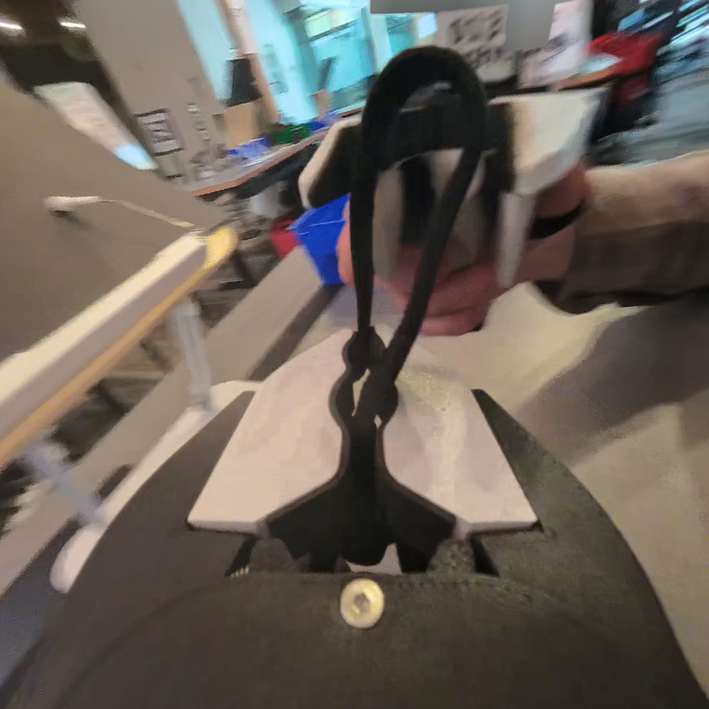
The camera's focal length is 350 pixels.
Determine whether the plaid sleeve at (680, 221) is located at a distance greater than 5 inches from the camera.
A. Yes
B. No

A

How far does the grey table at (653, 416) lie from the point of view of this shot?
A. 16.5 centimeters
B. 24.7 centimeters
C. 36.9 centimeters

B

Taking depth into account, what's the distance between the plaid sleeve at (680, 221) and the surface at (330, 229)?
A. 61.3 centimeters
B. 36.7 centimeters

B

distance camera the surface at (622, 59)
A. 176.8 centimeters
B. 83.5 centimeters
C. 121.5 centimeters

A

